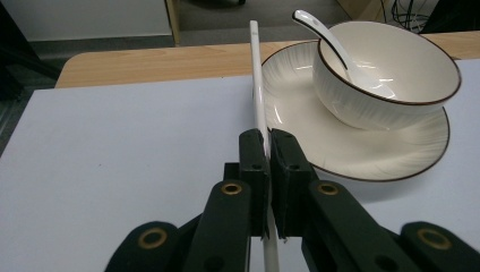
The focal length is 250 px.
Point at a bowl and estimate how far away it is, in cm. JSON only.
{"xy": [397, 57], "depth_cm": 23.3}
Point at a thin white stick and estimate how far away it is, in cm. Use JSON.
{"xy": [271, 248], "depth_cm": 8.6}
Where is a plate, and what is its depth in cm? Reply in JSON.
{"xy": [359, 154], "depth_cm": 22.3}
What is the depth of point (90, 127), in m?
0.24
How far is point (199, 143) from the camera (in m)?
0.23
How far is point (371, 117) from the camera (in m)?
0.19
